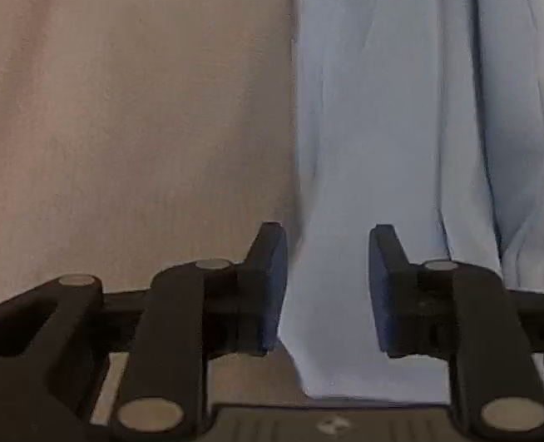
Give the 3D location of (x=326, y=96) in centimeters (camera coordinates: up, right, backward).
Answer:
(4.5, 1.9, -21.8)

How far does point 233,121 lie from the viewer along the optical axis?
0.664 ft

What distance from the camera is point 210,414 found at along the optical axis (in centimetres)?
6.8

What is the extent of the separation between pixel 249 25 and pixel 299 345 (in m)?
0.11

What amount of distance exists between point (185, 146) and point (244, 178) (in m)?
0.02

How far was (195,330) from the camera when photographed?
3.35 inches

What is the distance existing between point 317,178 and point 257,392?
0.245ft

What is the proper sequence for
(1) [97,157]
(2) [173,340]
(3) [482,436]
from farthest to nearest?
(1) [97,157] → (2) [173,340] → (3) [482,436]

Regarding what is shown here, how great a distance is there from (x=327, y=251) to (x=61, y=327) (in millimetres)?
120

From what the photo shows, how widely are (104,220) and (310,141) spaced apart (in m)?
0.08

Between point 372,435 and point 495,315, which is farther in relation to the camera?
point 495,315

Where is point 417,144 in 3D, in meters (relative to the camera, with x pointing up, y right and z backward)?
(0.026, 0.050, -0.208)

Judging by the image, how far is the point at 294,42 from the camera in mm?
215

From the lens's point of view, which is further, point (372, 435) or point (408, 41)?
point (408, 41)

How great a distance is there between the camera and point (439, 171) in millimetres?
208

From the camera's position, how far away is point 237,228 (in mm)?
200

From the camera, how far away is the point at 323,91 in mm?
218

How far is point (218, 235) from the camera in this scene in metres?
0.20

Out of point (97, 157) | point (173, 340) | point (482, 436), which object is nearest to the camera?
point (482, 436)

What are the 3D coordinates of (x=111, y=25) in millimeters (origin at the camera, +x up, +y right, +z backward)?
(60, -52, -185)

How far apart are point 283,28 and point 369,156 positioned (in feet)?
0.18

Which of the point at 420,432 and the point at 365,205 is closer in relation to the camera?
the point at 420,432

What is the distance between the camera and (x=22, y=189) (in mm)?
170
